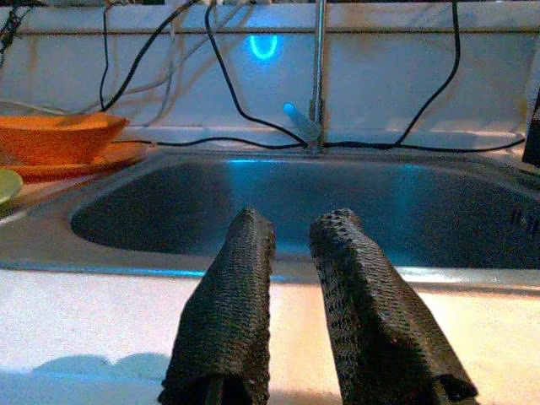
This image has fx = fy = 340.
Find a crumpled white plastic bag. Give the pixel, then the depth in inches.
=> No crumpled white plastic bag in this image.
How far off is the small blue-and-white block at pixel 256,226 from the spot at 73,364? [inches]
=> Can't see any small blue-and-white block.
